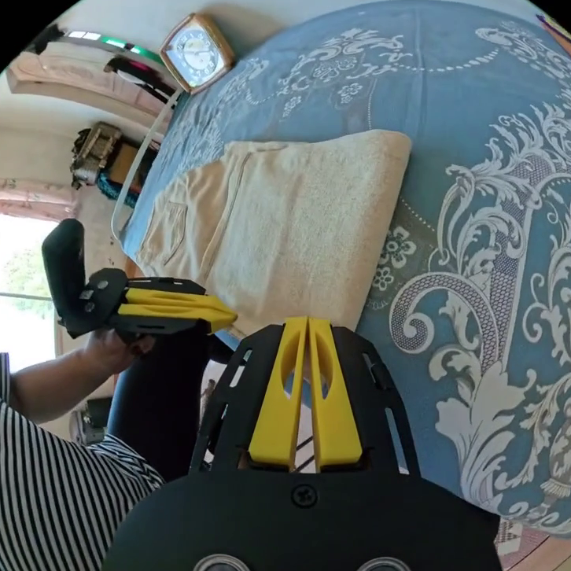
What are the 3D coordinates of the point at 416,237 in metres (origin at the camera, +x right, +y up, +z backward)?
(0.100, 0.040, -0.154)

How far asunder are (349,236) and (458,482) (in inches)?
8.26

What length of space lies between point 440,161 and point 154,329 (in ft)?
0.910

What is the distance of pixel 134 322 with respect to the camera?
0.161m

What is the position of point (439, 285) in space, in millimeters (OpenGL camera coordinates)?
(108, 4, -135)

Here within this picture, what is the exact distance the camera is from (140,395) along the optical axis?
306 mm

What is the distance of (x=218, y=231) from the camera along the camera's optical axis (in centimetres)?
30.4

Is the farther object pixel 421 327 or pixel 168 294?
pixel 168 294

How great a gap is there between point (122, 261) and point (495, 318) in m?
3.284

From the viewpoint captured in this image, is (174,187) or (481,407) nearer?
(481,407)

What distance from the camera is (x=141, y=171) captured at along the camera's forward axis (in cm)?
179.9

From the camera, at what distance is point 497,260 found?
0.111 m

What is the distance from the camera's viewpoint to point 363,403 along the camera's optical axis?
0.218ft

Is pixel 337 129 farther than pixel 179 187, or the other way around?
pixel 179 187

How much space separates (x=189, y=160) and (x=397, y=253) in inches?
23.26

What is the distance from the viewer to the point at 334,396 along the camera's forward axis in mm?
71

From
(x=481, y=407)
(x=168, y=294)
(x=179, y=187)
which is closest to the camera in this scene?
(x=481, y=407)

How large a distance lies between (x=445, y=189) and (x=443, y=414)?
17.0cm

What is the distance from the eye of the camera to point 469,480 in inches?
3.03

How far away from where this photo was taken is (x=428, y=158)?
0.517 ft

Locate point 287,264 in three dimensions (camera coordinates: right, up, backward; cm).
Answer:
(0.2, 2.0, -21.4)

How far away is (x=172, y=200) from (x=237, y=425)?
517 millimetres

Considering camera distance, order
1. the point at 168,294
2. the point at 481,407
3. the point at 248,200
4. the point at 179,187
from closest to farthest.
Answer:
the point at 481,407
the point at 168,294
the point at 248,200
the point at 179,187
